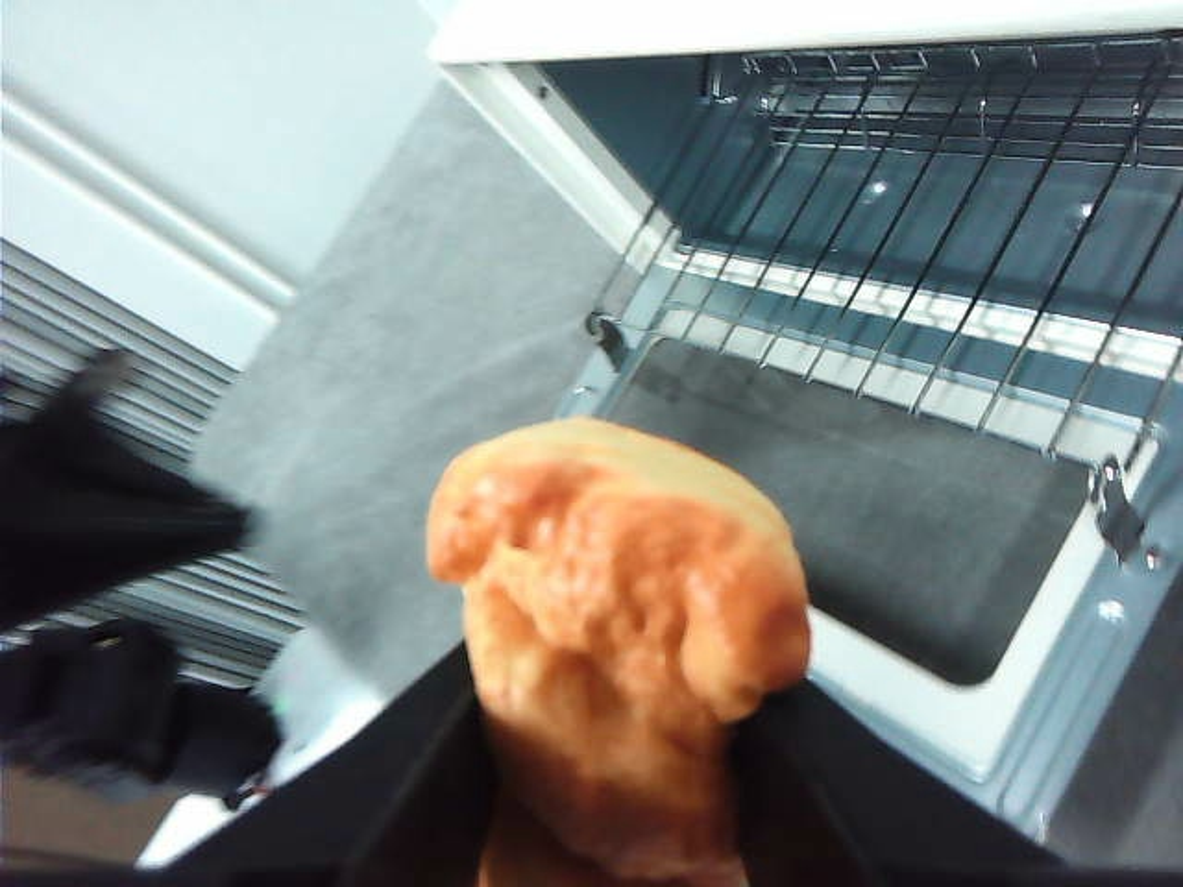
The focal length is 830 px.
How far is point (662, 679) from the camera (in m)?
0.084
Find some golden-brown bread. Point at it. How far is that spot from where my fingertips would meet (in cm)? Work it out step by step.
Where the fingertips would meet: at (612, 641), depth ≈ 12.3 cm
Golden-brown bread: at (631, 573), depth ≈ 8.4 cm
Forward = object depth - fingertip depth = 8.4 - 12.3 = -3.9 cm
Right of the fingertips ≈ 0.2 cm
Down from the fingertips ≈ -1.6 cm
Straight-line distance = √(forward² + right² + down²) = √((-3.9)² + 0.2² + (-1.6)²) = 4.2 cm
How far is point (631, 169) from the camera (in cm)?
40.9
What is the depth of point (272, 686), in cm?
56.1
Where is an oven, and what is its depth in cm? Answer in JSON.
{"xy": [893, 294], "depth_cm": 36.2}
